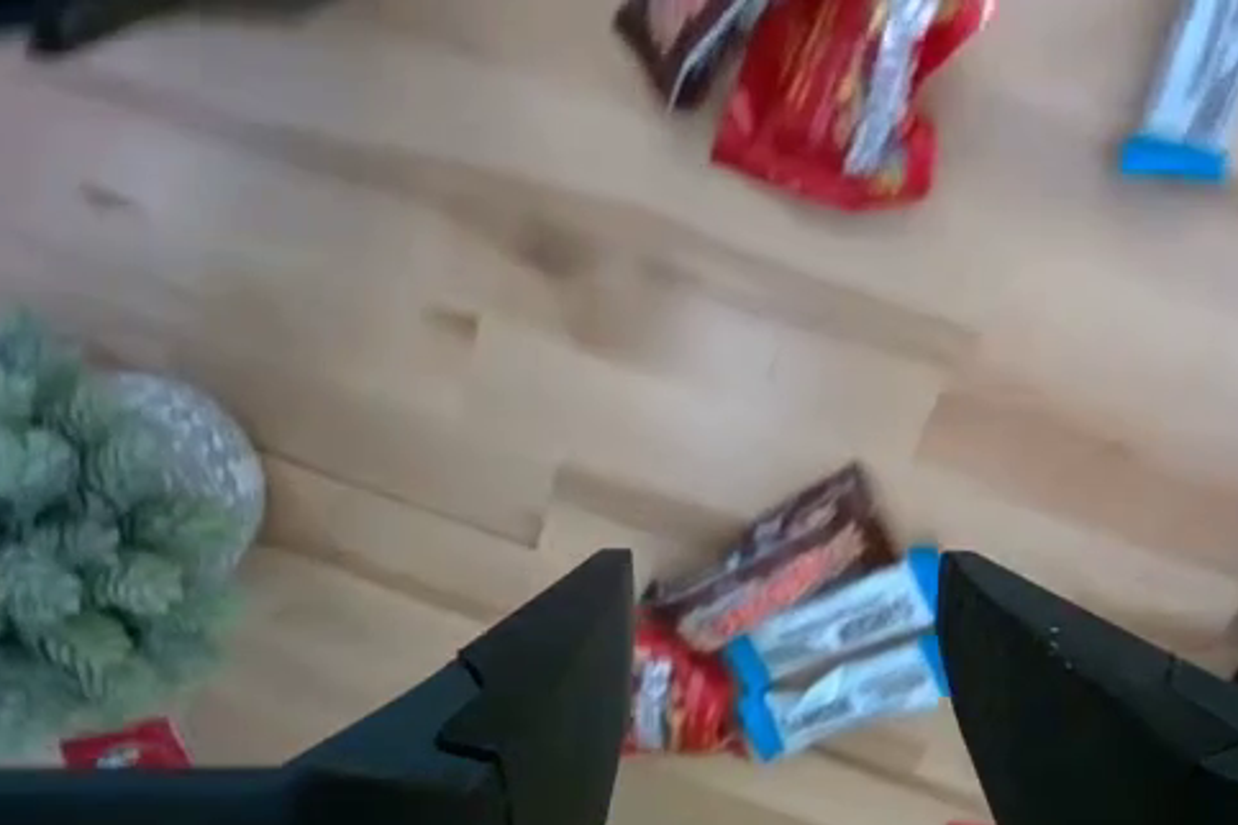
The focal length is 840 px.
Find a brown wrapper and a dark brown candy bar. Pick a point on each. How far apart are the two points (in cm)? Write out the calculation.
Brown wrapper: pixel (816, 541), depth ≈ 30.5 cm
Dark brown candy bar: pixel (667, 39), depth ≈ 25.8 cm
Difference across the image ≈ 16.9 cm
Depth difference = 30.5 - 25.8 = 4.7 cm
Straight-line distance = √(difference across the image² + depth difference²) = √(16.9² + 4.7²) = 17.5 cm
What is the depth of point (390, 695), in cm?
38.4
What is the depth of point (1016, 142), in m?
0.27
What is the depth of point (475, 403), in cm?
32.9
